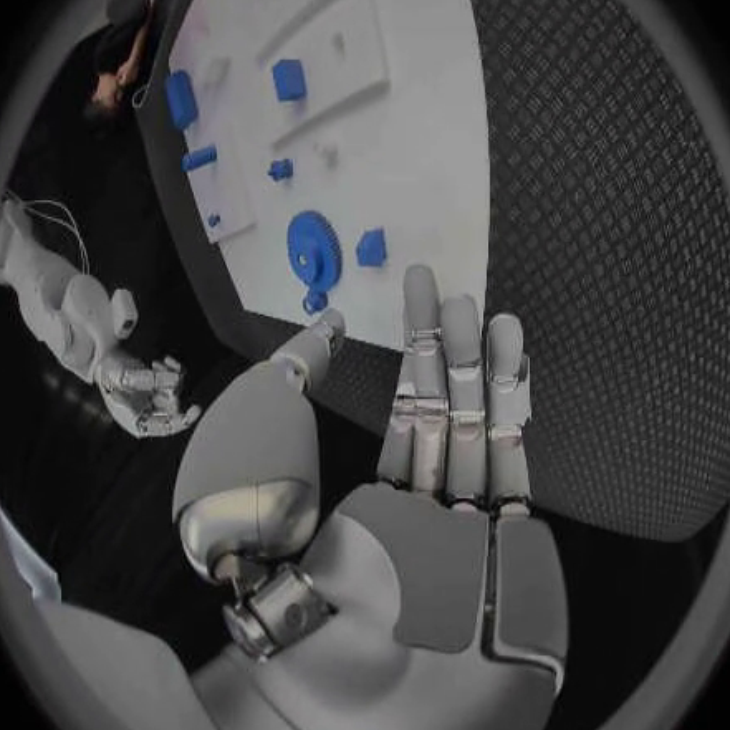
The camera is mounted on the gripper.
<question>Tell me the distance from the camera to the spot at pixel [512, 264]. Answer in mm. No need to be exact. Spell it out.</question>
<answer>one hundred thirteen millimetres</answer>
<question>From the camera's viewpoint, is the toothed blue gear at [312, 240] closer in than the spot at pixel [206, 240]?</question>
<answer>yes</answer>
<question>How far away does the spot at pixel [394, 168] sit from the point where this was shot (mm)? No need to be exact. Spell it out.</question>
<answer>one hundred seventeen millimetres</answer>
